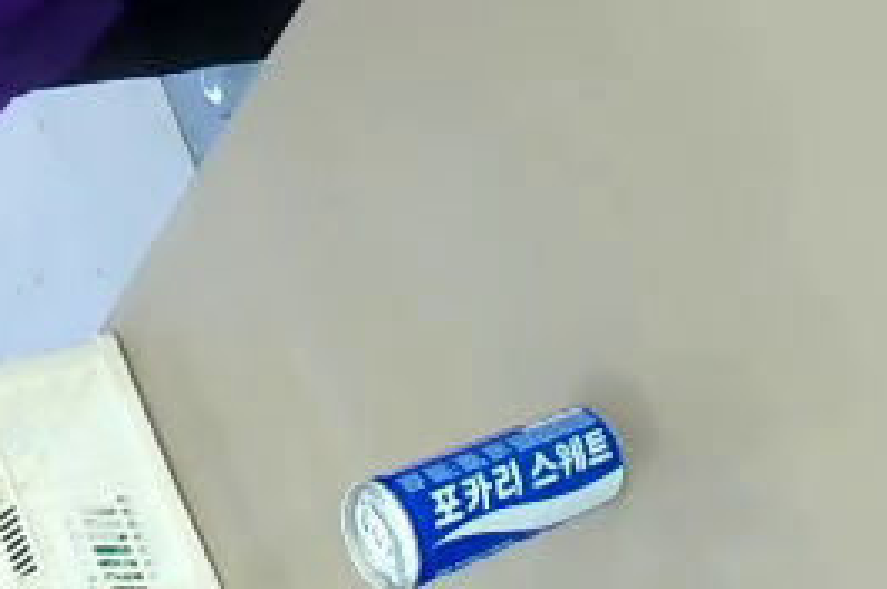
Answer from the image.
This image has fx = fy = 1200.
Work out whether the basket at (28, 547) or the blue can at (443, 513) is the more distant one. the basket
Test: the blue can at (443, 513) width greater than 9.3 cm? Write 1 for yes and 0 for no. 0
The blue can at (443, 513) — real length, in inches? 5.5 in
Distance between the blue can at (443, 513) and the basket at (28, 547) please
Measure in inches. 19.8 in
